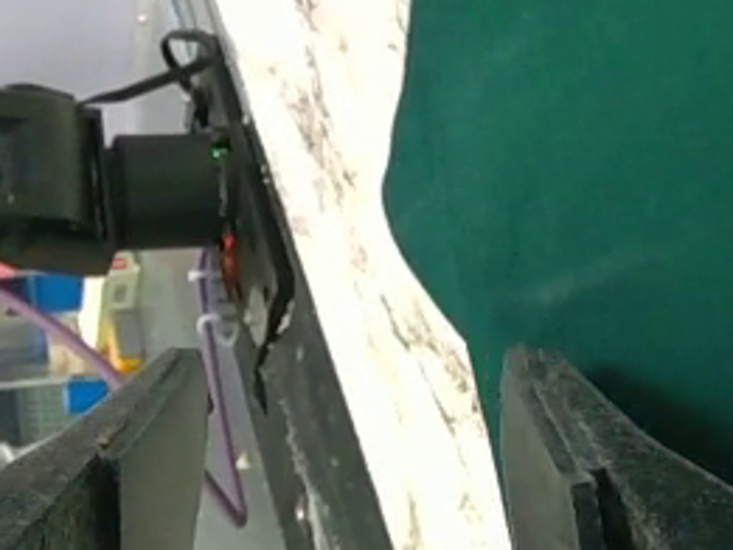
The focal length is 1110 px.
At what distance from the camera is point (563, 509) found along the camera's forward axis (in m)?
0.096

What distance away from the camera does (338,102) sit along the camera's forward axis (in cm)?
45.1

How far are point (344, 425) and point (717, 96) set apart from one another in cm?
35.0

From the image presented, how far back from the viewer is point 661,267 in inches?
5.56

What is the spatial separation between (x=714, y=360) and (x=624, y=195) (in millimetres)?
28

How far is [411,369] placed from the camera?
39.5 cm

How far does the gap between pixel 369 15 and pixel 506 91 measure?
0.247 metres

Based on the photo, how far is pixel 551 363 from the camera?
0.432 feet

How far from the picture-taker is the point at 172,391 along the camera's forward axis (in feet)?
0.402

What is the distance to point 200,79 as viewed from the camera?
640 mm

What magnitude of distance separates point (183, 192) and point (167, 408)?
0.467 metres

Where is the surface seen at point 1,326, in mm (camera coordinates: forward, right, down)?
(1035, -337, 47)

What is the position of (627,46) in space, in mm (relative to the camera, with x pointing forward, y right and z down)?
(150, 36, -32)

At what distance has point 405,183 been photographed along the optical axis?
224mm

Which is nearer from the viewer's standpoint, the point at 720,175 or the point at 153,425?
the point at 153,425

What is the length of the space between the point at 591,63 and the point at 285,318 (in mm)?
393

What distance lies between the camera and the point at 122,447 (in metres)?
0.104

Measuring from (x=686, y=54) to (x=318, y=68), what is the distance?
0.343m

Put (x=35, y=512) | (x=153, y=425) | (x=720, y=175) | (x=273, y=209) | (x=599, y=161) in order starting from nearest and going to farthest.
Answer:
1. (x=35, y=512)
2. (x=153, y=425)
3. (x=720, y=175)
4. (x=599, y=161)
5. (x=273, y=209)

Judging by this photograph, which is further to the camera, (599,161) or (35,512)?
(599,161)

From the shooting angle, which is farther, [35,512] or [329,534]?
[329,534]

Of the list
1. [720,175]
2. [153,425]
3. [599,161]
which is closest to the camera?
[153,425]

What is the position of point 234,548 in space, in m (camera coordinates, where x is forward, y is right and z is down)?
(0.668, -0.078, 0.162)
